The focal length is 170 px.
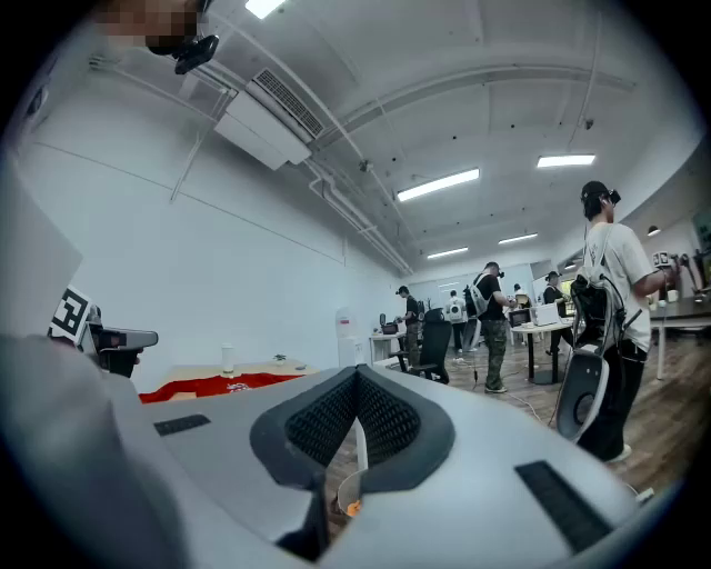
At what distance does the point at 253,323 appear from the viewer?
1458 mm

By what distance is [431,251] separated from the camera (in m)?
5.441

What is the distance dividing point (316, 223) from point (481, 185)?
365.3 cm

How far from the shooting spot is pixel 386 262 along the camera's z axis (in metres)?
5.130

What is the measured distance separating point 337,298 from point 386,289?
7.804 ft

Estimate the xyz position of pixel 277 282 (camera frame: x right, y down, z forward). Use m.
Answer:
(-0.887, -0.014, 1.786)

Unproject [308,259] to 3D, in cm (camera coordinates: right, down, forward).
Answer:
(-67.1, -34.5, 229.2)

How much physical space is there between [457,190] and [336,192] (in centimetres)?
293.0

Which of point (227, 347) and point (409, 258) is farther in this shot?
point (409, 258)

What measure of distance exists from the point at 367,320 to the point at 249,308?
243.7cm

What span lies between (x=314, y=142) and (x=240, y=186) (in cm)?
108.9

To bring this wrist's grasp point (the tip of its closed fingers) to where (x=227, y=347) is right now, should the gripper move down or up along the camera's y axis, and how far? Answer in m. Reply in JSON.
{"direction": "down", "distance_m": 0.353}

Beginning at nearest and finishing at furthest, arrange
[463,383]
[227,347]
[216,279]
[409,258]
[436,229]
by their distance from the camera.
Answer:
[227,347], [216,279], [463,383], [436,229], [409,258]

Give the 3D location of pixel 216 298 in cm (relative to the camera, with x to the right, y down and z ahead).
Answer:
(-119.4, 12.2, 118.9)

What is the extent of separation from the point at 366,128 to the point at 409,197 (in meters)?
1.194

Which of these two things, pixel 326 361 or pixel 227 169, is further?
pixel 326 361

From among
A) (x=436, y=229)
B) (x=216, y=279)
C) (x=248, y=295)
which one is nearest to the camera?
(x=216, y=279)

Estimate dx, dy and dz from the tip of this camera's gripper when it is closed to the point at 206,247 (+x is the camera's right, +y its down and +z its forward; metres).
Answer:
(-1.292, -0.372, 1.047)

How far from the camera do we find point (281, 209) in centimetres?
197.2

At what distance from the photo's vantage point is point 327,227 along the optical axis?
2796mm

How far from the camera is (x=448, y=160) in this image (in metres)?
2.393

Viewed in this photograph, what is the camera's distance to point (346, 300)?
2.928m

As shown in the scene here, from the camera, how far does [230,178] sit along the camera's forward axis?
137.1 centimetres

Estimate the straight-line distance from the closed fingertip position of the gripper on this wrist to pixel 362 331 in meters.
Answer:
3.227

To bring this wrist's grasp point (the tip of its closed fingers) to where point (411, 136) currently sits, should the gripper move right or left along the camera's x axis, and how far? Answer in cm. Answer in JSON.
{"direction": "right", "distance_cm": 84.6}

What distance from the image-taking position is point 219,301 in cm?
120.9

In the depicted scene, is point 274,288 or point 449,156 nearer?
point 274,288
